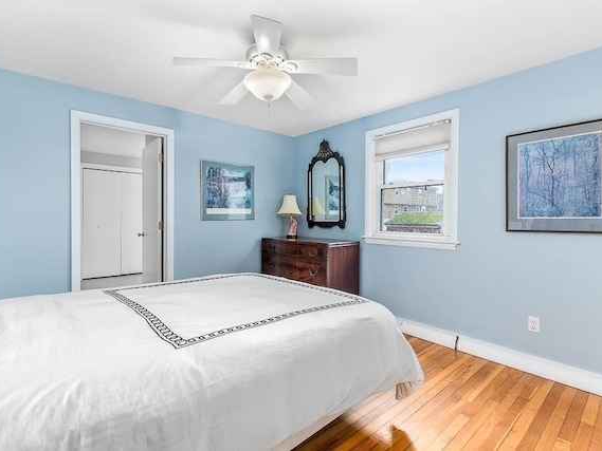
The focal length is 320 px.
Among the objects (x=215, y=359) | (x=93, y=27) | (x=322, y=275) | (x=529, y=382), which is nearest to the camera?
(x=215, y=359)

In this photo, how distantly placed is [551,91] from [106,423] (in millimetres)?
3179

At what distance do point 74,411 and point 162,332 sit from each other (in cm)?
44

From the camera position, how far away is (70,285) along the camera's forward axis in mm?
2777

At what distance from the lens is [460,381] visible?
2.32 meters

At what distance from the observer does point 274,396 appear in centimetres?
117

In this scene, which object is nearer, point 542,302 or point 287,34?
point 287,34

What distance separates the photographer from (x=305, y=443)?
1647 mm

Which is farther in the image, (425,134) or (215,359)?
(425,134)

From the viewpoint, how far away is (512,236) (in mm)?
2594

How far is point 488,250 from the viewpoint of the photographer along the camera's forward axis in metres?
2.73

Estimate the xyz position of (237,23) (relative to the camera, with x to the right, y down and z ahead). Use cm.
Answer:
(-37, -118, 188)

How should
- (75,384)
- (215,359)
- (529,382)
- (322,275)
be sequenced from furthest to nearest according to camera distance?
1. (322,275)
2. (529,382)
3. (215,359)
4. (75,384)

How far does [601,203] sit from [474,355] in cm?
146

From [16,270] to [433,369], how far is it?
337 cm

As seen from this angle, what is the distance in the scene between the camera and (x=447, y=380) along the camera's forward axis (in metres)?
2.34

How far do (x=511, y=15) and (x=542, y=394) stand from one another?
2360 mm

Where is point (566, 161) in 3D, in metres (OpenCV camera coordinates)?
(1.86, -0.45, 2.32)

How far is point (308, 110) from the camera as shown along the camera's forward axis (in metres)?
3.37

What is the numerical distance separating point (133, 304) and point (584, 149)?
2.99 metres

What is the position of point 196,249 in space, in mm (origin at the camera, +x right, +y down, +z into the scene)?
(-1164, 270, 3552)

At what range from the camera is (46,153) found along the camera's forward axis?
2629 millimetres

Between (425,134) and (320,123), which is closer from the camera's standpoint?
(425,134)
